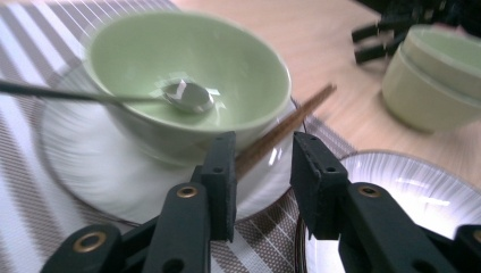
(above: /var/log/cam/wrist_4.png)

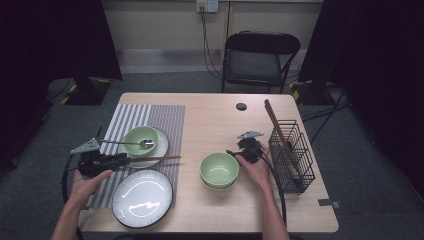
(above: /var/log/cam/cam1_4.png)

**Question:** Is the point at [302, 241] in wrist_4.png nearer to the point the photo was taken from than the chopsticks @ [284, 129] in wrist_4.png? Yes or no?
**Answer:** yes

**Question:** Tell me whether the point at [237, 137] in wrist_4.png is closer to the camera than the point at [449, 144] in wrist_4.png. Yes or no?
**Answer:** yes

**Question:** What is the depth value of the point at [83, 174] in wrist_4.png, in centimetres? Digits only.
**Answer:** 15.1

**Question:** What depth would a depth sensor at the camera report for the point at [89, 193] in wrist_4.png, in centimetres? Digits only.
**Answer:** 13.7

